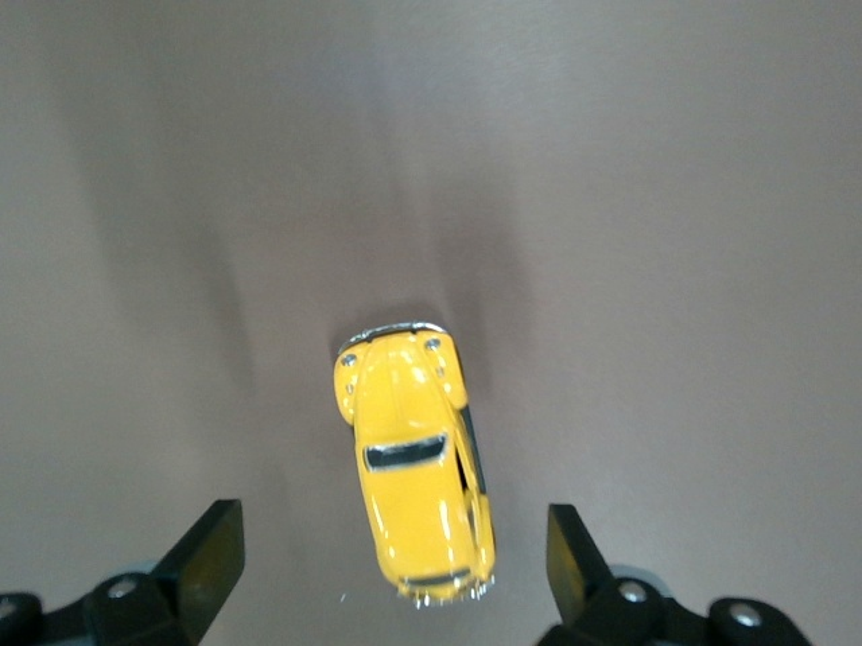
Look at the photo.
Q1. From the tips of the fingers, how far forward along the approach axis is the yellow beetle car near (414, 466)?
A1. 0.010 m

